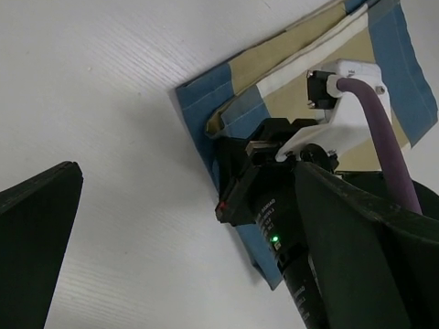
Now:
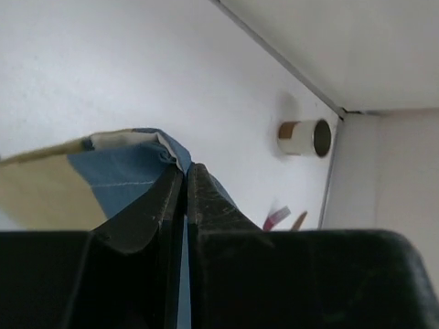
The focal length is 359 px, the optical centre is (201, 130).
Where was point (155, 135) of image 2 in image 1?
moved
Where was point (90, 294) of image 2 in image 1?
on the gripper
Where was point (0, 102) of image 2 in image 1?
[249, 8]
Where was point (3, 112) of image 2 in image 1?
[249, 18]
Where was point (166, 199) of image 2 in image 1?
on the gripper
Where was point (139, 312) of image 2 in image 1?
on the gripper
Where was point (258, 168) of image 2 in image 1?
out of view
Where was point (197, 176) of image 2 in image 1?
on the gripper
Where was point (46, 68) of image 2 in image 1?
out of view
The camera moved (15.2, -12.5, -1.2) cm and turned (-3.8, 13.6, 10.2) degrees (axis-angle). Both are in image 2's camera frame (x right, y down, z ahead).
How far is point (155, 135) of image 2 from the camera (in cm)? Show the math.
In image 1: it moved, so can't triangulate
Estimated depth ≈ 14.2 cm
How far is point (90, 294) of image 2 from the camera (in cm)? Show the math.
In image 1: it moves with the camera, so can't triangulate
Estimated depth ≈ 3.3 cm
